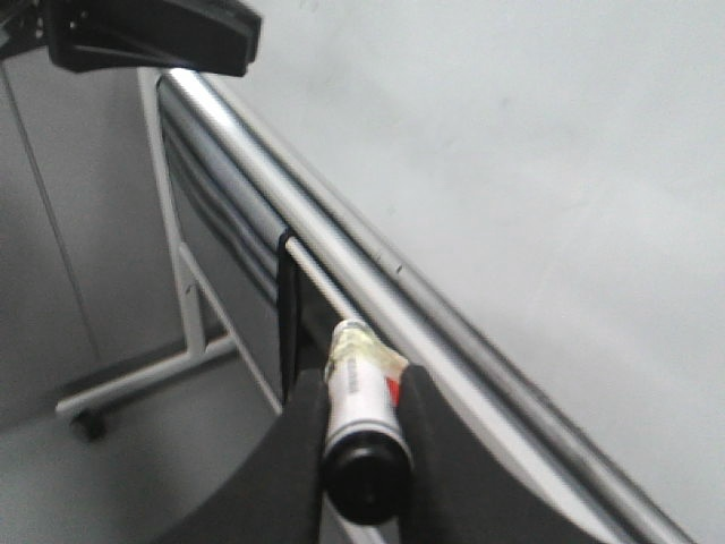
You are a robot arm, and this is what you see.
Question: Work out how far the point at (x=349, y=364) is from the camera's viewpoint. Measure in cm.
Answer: 11.6 cm

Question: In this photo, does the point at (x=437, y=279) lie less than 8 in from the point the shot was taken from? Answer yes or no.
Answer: no

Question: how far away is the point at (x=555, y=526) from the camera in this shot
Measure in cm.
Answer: 6.2 cm

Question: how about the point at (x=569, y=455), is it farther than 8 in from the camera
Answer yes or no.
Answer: yes

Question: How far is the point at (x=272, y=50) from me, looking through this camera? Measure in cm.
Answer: 45.0 cm

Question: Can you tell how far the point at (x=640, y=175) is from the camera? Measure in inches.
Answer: 8.3 in

